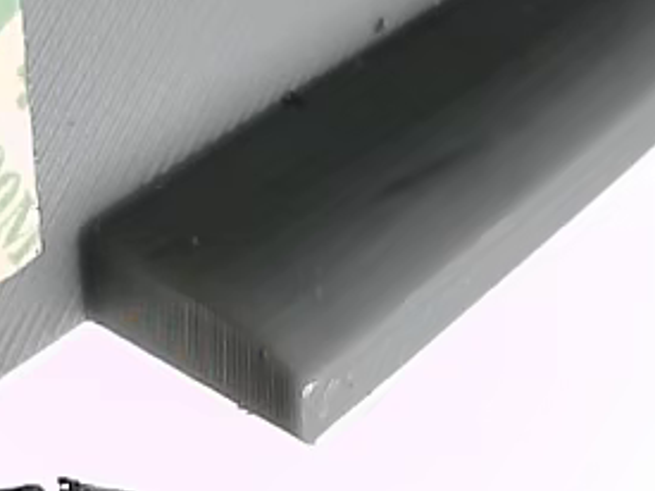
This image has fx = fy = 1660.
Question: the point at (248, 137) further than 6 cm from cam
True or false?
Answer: True

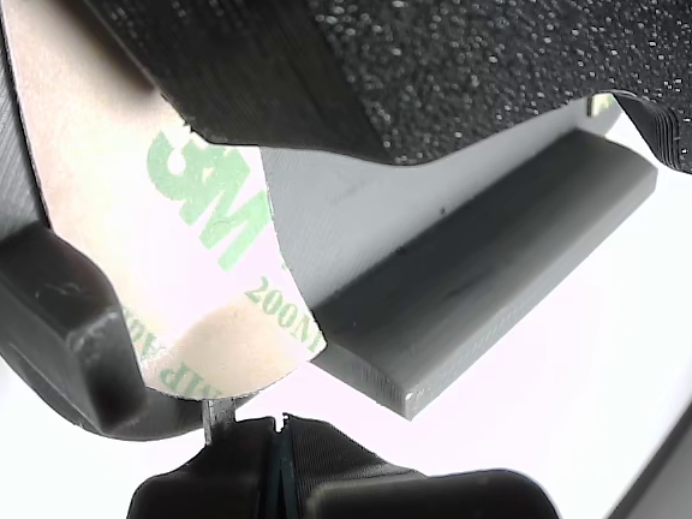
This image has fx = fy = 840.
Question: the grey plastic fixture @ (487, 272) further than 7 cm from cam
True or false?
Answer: True

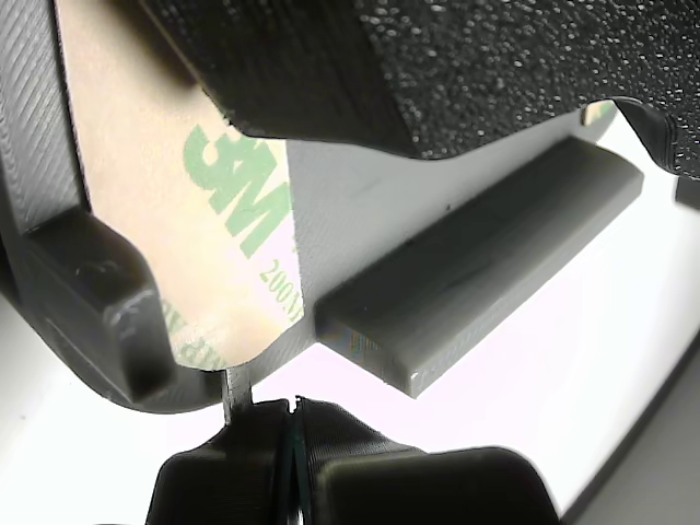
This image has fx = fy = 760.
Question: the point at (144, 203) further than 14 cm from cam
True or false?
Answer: False

